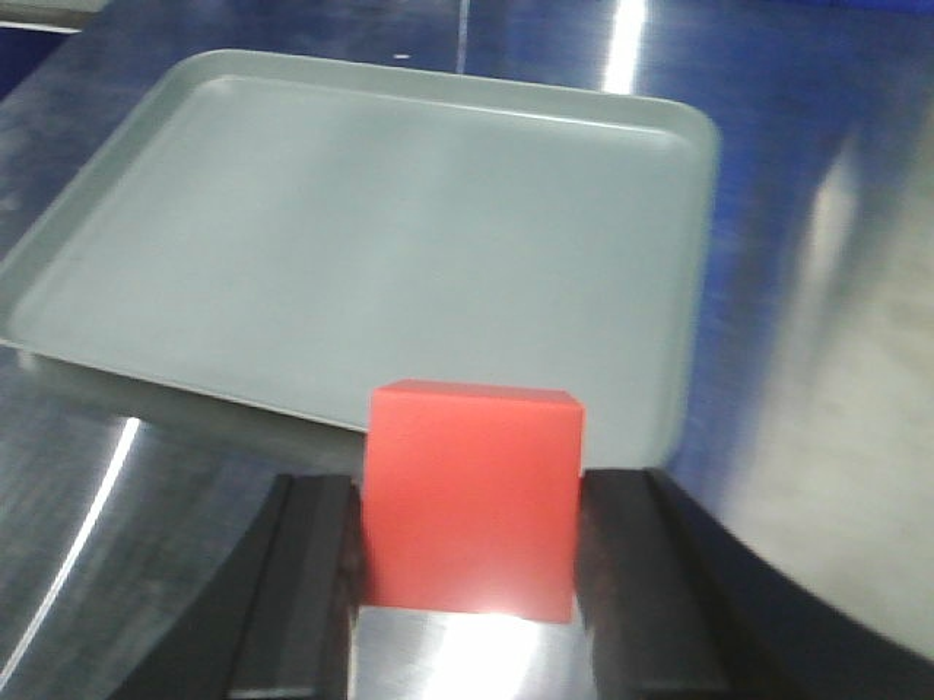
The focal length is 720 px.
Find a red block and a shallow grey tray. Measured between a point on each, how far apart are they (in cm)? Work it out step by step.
Red block: at (472, 481), depth ≈ 10.8 cm
Shallow grey tray: at (296, 234), depth ≈ 38.0 cm
Gap in the image plane ≈ 11.5 cm
Depth gap = 38.0 − 10.8 = 27.2 cm
Distance = √(gap in the image plane² + depth gap²) = √(11.5² + 27.2²) = 29.5 cm
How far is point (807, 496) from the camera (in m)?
0.28
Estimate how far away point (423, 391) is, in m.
0.11
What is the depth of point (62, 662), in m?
0.26
